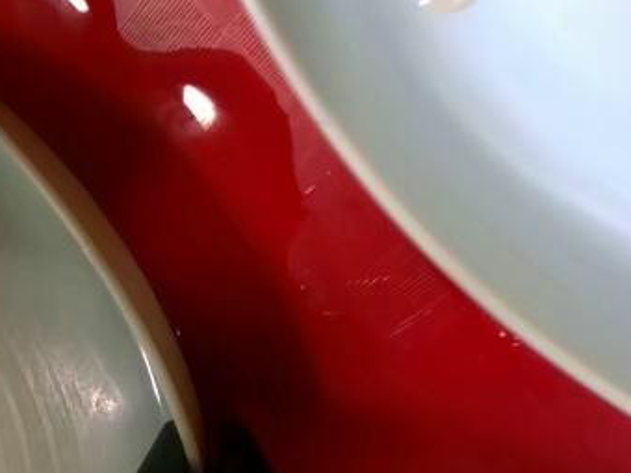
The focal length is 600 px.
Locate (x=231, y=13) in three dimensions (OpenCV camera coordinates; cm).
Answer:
(-1.2, -3.1, 8.2)

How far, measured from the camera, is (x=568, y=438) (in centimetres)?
8.6

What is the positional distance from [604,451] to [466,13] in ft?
0.19

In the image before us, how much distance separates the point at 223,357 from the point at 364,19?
5.4cm

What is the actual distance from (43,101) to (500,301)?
0.07 metres

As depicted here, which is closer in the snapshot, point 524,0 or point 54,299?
point 524,0

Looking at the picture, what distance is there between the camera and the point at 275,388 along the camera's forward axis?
0.311 ft

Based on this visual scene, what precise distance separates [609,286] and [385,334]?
0.091ft

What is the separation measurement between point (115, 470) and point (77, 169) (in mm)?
51

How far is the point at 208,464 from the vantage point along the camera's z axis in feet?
0.30

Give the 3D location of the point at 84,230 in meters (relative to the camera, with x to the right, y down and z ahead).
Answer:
(-0.035, -0.001, 0.086)

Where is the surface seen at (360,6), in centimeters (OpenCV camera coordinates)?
(0.5, -2.9, 7.7)

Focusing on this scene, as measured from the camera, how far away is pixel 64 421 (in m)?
0.10

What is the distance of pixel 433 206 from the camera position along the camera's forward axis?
0.265 ft

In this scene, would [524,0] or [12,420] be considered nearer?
[524,0]

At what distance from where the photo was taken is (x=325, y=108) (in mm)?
81

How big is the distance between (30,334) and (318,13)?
0.07 metres

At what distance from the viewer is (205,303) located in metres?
0.10

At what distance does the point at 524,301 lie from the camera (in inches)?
3.19

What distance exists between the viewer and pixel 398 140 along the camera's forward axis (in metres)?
0.08

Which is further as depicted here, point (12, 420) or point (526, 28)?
point (12, 420)
